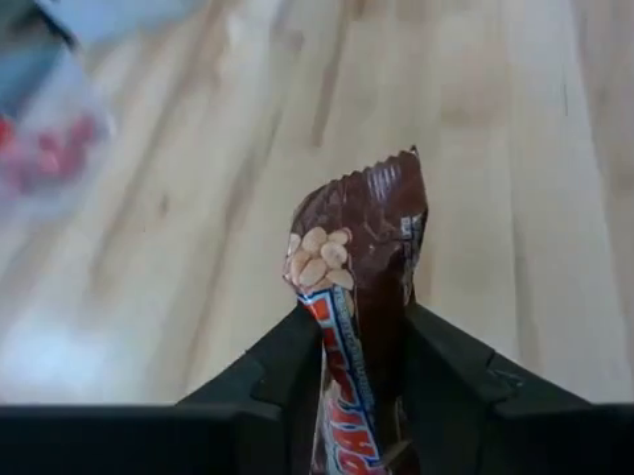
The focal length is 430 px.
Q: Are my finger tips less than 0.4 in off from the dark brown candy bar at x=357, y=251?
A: Nope
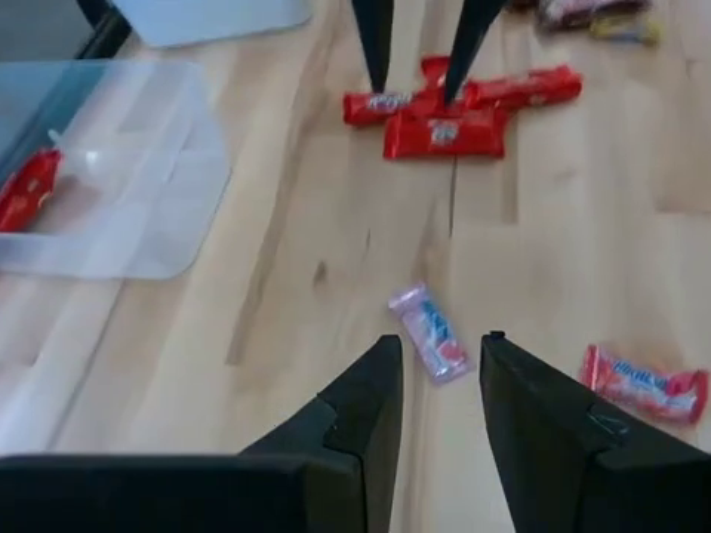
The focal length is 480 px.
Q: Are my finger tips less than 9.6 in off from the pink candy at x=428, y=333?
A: Yep
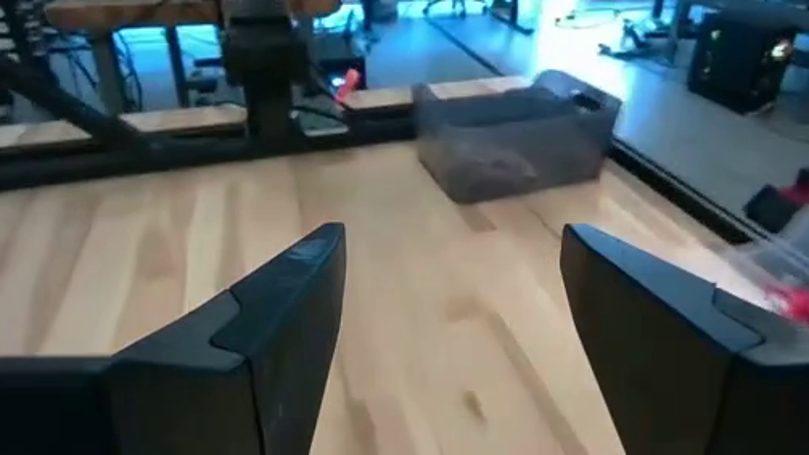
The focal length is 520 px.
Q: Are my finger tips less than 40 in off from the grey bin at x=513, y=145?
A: Yep
